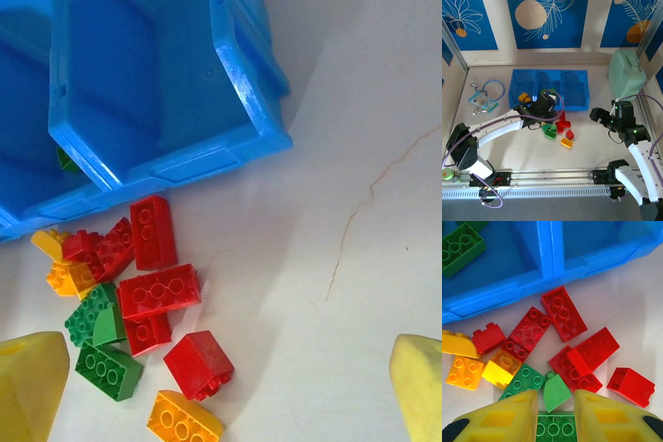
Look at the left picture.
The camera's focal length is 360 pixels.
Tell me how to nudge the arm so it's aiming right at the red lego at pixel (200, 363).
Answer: left: 0.8 inches; down: 5.7 inches
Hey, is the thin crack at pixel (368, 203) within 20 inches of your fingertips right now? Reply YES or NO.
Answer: YES
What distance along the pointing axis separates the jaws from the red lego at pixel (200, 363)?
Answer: 4.9 inches
